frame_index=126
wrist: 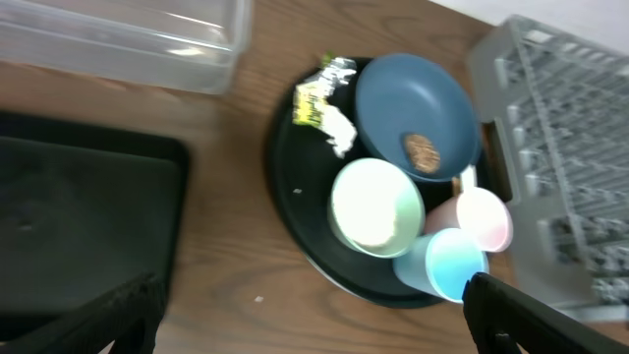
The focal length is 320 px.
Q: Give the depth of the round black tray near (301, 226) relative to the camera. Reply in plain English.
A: Maybe 379 millimeters.
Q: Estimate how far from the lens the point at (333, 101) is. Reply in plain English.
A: Depth: 461 millimeters.
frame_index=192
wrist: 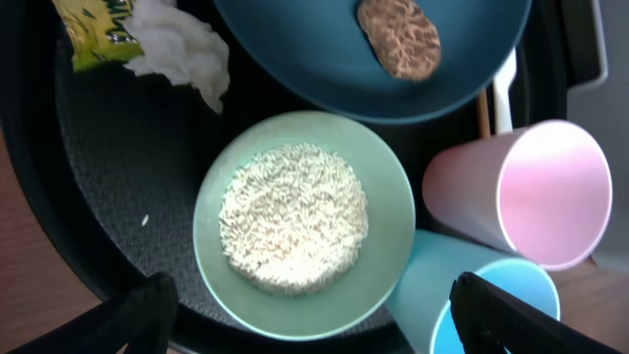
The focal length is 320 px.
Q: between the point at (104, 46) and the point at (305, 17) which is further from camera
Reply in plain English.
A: That's the point at (305, 17).
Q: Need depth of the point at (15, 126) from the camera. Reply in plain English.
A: Estimated at 152 millimeters.
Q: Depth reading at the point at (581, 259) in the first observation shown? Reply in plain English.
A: 396 millimeters or so.
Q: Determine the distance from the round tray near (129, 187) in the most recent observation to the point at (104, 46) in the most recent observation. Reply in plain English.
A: That's roughly 76 millimeters.
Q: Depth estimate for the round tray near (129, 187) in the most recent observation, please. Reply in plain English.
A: 182 millimeters, roughly.
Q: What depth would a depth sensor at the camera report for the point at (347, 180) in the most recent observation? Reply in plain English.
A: That's 205 millimeters.
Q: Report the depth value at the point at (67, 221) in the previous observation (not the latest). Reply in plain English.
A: Maybe 302 millimeters.
